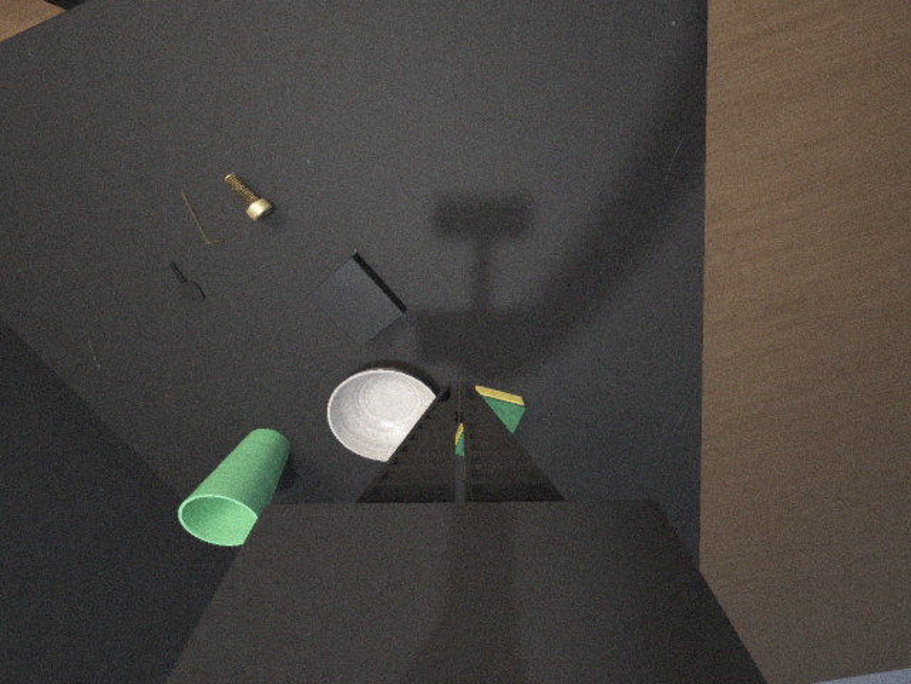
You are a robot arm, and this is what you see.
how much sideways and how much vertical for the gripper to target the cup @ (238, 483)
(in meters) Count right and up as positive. -0.239, -0.212
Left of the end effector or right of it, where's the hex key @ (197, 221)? left
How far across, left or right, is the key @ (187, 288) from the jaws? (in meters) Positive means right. -0.291
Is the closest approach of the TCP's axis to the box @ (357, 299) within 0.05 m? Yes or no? No
